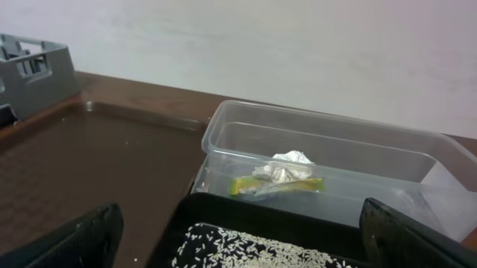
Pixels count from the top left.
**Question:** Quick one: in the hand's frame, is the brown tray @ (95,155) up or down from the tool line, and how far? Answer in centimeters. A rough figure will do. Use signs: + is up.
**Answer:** -11

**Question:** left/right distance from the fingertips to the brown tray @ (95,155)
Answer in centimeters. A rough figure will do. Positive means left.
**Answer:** 22

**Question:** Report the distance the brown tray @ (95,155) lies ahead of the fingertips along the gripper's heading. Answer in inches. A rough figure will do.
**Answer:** 10

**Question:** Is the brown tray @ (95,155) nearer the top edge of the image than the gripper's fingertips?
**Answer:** yes

